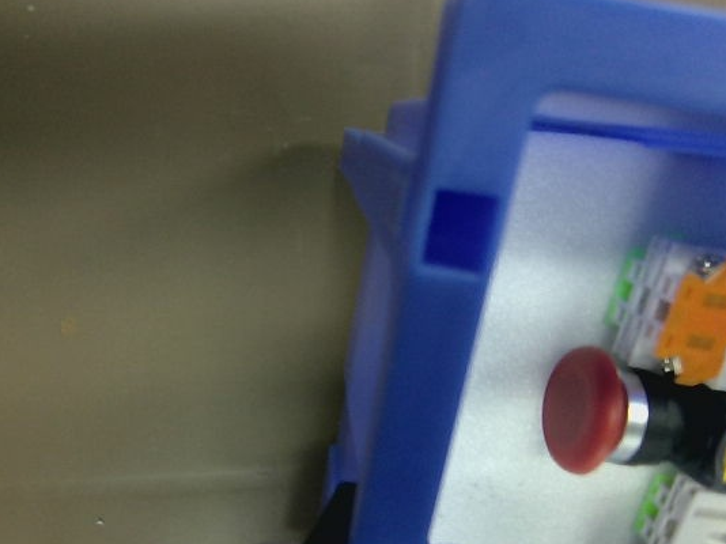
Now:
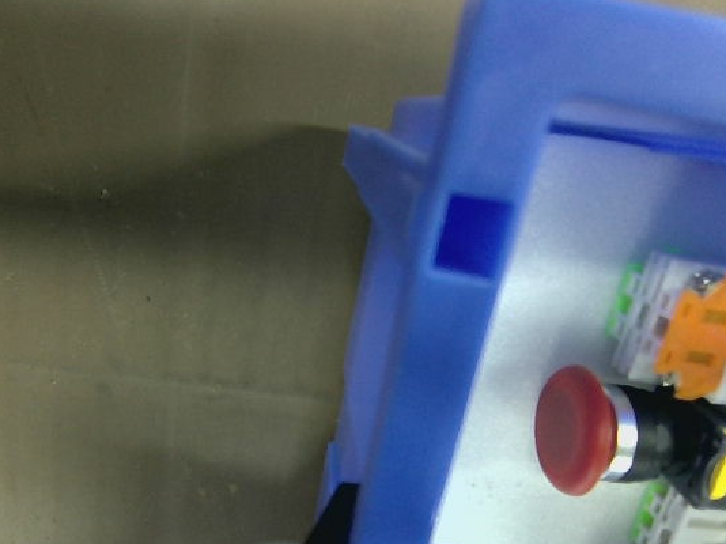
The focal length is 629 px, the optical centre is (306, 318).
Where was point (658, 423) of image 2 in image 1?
moved
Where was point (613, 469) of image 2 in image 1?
moved
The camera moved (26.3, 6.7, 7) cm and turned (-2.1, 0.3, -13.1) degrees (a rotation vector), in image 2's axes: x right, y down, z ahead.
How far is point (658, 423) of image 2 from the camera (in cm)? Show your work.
Same point in image 1: it moved, so can't triangulate
Depth ≈ 15.7 cm
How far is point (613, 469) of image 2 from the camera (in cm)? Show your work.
Same point in image 1: it moved, so can't triangulate
Depth ≈ 15.7 cm
